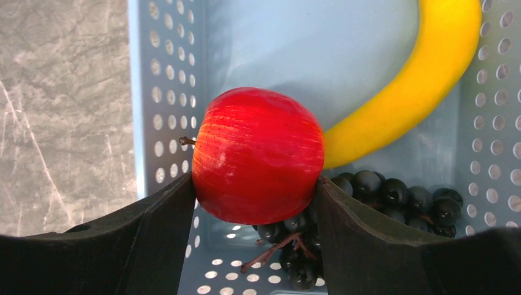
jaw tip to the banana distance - 10.4 cm
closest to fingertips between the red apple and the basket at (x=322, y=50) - The red apple
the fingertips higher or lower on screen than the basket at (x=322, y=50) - Lower
